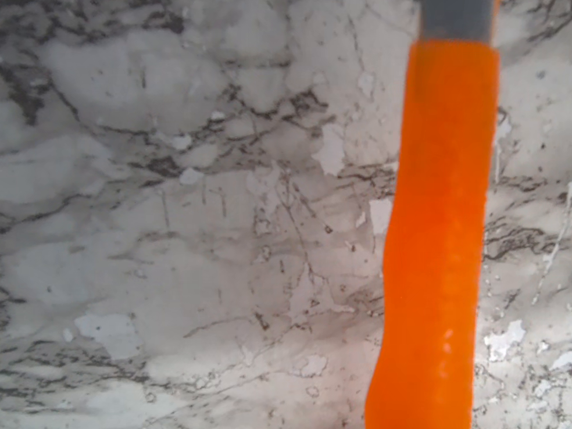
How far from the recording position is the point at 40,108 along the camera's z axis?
12.2cm

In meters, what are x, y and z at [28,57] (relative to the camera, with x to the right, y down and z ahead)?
(-0.058, -0.034, 0.120)

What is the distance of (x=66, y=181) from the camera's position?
0.408 ft

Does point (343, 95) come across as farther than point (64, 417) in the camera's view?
No

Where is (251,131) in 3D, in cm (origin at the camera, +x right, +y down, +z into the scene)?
(-0.7, -2.1, 11.8)

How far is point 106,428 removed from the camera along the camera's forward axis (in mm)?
136

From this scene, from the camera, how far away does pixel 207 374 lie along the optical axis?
13.0 centimetres

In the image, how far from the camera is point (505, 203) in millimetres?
113

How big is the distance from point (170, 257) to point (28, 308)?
41 mm

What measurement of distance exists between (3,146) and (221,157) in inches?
2.04

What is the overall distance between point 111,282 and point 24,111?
1.75 inches

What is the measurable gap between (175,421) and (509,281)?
0.119m

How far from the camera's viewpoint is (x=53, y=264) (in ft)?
0.421

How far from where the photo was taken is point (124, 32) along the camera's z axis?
11.7 cm

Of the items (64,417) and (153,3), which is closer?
(153,3)

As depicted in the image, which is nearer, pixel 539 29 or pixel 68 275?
pixel 539 29

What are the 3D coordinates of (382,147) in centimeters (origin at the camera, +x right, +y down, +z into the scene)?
(2.9, -1.8, 11.5)

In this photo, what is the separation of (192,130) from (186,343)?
0.194 feet

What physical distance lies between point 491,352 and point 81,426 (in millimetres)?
136

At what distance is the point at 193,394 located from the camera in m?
0.132

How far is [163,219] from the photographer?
124 mm
